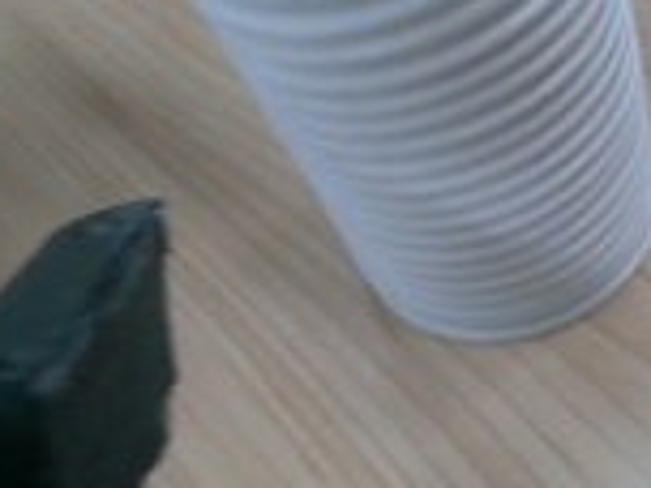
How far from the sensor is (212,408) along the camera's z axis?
220 mm

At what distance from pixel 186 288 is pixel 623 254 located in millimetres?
112

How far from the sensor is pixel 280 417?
21.2cm

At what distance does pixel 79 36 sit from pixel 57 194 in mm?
76

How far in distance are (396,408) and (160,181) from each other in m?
0.11

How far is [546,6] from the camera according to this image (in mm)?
137

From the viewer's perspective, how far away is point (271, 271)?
0.779 feet

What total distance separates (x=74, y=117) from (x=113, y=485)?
245 mm

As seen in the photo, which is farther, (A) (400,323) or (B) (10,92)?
(B) (10,92)

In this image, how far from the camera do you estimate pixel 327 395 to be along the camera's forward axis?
21.0 cm

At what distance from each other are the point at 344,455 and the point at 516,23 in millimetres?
104

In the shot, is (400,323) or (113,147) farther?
(113,147)

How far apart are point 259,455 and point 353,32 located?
11.1 centimetres

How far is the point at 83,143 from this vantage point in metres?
0.30

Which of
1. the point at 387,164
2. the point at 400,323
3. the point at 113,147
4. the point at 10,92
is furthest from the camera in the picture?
the point at 10,92

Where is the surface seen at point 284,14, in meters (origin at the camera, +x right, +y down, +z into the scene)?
(-0.006, -0.033, 0.132)

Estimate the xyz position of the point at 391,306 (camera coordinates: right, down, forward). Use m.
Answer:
(0.015, 0.014, 0.212)

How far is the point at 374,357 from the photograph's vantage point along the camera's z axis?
0.694 feet

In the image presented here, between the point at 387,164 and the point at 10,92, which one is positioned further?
the point at 10,92

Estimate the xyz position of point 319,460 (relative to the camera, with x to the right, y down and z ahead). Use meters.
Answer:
(-0.001, 0.046, 0.202)

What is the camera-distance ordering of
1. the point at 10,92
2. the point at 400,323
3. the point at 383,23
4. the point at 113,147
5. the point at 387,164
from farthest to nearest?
the point at 10,92 > the point at 113,147 > the point at 400,323 > the point at 387,164 > the point at 383,23

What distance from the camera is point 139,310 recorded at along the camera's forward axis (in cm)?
8.6

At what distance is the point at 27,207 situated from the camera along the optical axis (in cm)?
29.0
